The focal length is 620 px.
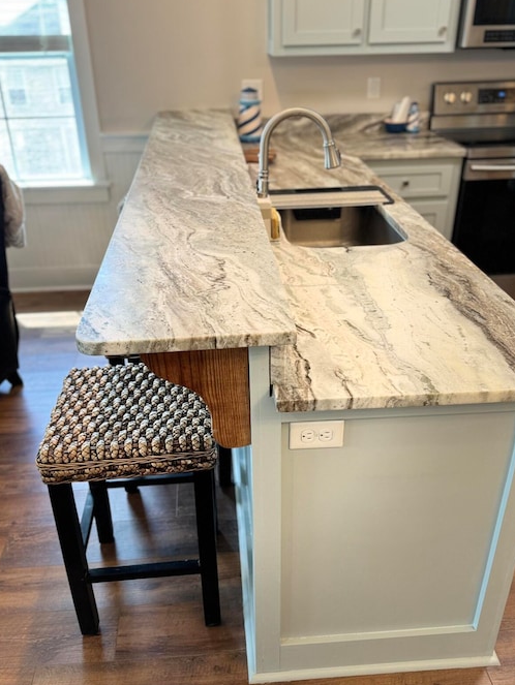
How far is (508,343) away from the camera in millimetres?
1298

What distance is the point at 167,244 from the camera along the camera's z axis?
1.40 m

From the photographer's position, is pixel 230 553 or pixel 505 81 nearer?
pixel 230 553

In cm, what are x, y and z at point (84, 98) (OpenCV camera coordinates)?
(-95, -133, 336)

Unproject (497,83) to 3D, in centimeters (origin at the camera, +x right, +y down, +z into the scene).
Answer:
(132, -143, 342)

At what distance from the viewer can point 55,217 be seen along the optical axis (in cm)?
360

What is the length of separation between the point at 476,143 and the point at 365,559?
2535 mm

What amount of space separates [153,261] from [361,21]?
7.64ft

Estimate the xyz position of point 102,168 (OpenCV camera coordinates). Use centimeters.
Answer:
(-88, -99, 352)

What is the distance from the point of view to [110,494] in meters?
2.19

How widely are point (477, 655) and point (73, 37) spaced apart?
327 centimetres

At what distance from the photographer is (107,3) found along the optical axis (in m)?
3.17

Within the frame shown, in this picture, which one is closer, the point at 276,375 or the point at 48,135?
the point at 276,375

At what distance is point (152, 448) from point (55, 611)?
706mm

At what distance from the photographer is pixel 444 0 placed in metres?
3.02

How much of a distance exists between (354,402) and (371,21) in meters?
2.56

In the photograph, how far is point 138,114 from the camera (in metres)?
3.42

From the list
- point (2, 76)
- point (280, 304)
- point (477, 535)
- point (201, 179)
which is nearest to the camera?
point (280, 304)

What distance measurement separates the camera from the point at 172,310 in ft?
3.65

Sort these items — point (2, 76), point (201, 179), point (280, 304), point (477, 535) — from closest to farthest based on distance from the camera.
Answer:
1. point (280, 304)
2. point (477, 535)
3. point (201, 179)
4. point (2, 76)

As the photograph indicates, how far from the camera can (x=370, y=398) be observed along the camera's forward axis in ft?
3.73

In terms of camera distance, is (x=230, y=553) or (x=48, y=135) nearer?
(x=230, y=553)

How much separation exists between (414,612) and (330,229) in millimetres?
1361
